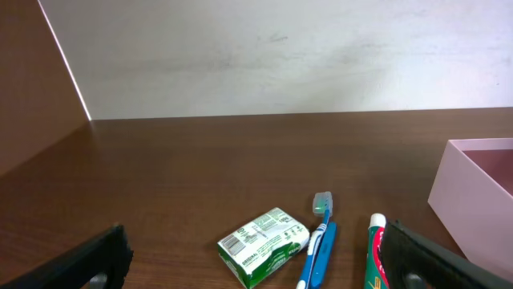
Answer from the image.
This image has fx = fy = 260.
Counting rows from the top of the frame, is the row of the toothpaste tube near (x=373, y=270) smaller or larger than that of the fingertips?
larger
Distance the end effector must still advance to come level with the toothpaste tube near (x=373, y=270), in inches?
around 4 inches
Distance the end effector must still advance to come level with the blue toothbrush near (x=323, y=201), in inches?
around 8 inches
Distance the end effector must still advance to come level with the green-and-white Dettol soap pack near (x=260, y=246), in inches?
around 5 inches
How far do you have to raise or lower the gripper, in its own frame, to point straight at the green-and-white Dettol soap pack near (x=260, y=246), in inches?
5 inches down
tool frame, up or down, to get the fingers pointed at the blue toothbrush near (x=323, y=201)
down
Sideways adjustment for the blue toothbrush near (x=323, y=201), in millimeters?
85 millimeters to the right
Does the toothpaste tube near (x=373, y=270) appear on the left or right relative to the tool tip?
right
